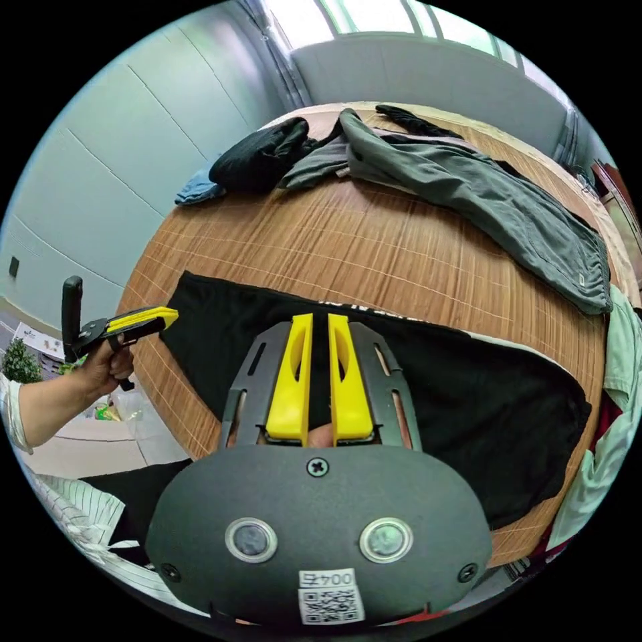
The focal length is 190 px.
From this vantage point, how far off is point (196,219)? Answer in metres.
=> 0.40 m
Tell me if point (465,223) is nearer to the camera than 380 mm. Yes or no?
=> Yes
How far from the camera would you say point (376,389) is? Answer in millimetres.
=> 72 mm
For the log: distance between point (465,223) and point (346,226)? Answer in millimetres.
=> 197 mm
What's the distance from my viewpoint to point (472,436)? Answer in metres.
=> 0.13 m
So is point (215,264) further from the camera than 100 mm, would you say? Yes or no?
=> Yes
